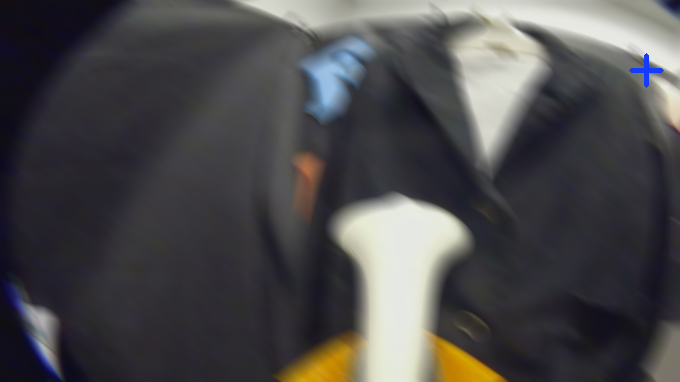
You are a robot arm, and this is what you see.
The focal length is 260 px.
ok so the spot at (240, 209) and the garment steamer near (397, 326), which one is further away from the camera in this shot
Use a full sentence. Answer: Of the spot at (240, 209) and the garment steamer near (397, 326), the one with the larger depth is the spot at (240, 209).
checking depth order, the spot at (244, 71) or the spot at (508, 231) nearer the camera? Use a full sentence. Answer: In the depth comparison of the spot at (244, 71) and the spot at (508, 231), the closer one is the spot at (508, 231).
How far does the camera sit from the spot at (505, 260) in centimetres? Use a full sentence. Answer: The distance between the lens and the spot at (505, 260) is 17.9 cm.
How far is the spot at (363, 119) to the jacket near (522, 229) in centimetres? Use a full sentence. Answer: distance from the spot at (363, 119) to the jacket near (522, 229) is roughly 22.1 cm
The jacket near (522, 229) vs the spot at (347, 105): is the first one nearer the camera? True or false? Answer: true
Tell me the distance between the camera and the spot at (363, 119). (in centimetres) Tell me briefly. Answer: The depth of the spot at (363, 119) is 30.4 cm.
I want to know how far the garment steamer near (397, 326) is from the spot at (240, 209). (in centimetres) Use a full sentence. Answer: The 3D distance between the garment steamer near (397, 326) and the spot at (240, 209) comes to 77.7 cm.
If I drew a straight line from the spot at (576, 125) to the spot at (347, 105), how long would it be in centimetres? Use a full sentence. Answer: Between the spot at (576, 125) and the spot at (347, 105), the distance is 28.1 cm.
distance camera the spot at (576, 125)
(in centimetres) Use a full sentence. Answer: The spot at (576, 125) appears at a camera distance of 17.1 cm.
